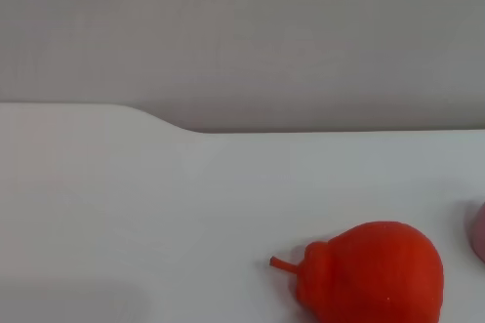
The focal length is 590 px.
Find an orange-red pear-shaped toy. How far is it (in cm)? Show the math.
Pixel: (371, 282)
Edge pixels: (316, 316), (442, 269)
Apparent span = √((442 − 316)² + (316 − 269)²) = 134 px
Physical span ≈ 7.8 cm
Depth = focal length × physical span / apparent span = 590 × 7.8 / 134 = 34.3 cm
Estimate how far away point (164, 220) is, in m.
0.357
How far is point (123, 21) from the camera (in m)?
0.327
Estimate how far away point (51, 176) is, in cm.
34.4
